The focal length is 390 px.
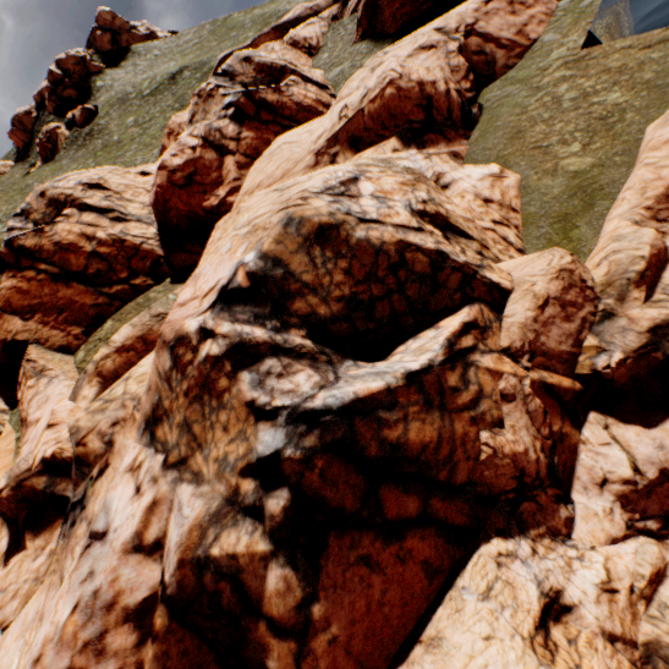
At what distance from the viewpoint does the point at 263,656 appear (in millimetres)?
6540

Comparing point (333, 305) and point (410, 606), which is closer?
point (410, 606)

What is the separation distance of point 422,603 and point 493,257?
8648 millimetres

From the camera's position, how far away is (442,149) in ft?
56.6

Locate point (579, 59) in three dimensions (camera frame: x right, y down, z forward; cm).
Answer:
(1107, -1244, 1763)

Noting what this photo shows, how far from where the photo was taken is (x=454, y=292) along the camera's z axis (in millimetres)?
8815

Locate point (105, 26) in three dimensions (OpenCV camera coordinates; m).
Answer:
(-38.10, -51.37, 67.30)

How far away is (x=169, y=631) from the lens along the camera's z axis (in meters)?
6.73

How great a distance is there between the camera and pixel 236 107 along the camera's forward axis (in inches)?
990

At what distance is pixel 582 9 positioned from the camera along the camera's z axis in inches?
775

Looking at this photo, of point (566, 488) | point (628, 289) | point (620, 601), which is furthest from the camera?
point (628, 289)

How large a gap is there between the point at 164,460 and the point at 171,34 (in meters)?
83.5

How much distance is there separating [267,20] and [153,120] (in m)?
19.1

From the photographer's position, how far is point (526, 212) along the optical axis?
45.7 feet

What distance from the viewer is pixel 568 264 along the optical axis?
362 inches

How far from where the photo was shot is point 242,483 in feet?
23.6

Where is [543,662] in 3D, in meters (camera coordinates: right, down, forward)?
(3.14, 4.93, 5.71)

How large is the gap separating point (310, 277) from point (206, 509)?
16.8ft

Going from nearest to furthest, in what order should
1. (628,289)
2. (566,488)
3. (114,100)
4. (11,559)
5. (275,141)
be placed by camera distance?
(566,488)
(628,289)
(11,559)
(275,141)
(114,100)

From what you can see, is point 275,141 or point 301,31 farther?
point 301,31

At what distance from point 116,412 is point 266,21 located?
55.3m

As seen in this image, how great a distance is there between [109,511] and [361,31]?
126ft

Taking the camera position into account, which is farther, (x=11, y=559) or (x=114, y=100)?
(x=114, y=100)
